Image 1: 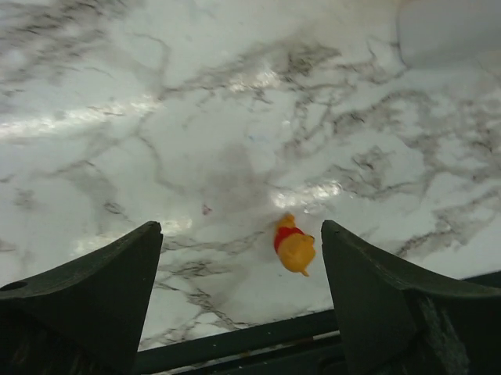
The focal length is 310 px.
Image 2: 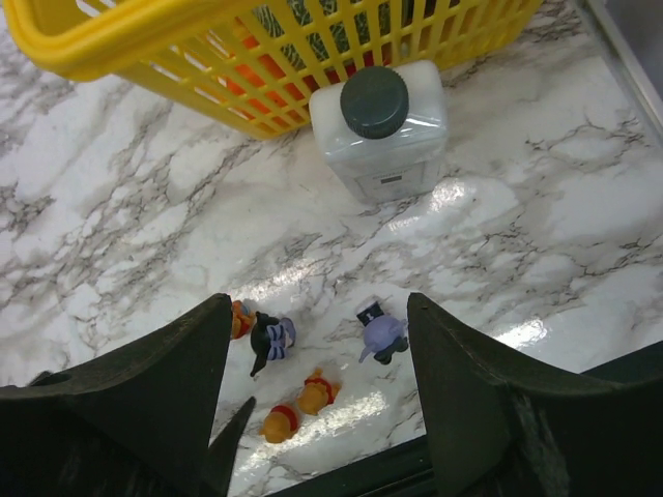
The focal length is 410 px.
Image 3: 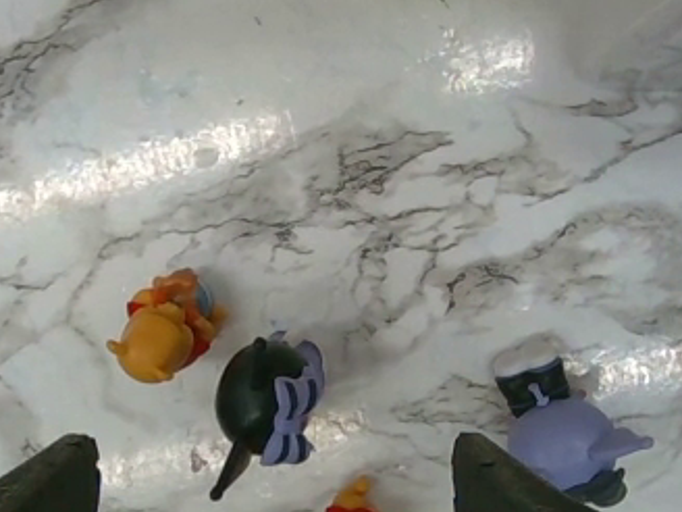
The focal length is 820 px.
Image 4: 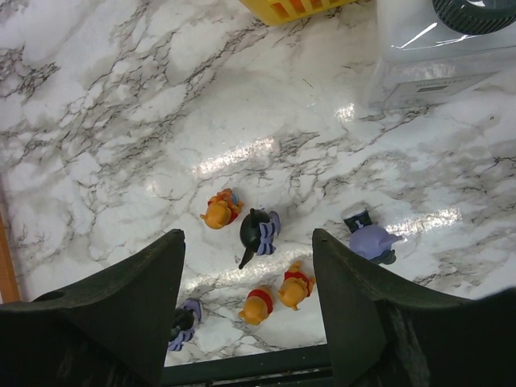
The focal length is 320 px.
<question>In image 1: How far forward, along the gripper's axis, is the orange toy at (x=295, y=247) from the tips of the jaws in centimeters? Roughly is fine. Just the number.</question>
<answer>2</answer>
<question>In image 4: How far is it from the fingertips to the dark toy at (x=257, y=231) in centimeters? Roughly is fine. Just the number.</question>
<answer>12</answer>
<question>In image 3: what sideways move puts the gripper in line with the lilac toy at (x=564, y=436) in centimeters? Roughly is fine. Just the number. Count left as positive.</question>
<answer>-9</answer>
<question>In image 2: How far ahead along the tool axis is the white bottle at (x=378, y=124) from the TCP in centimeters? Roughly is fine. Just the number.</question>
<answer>10</answer>
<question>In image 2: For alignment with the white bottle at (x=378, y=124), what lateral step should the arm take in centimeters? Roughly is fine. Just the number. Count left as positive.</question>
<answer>-3</answer>
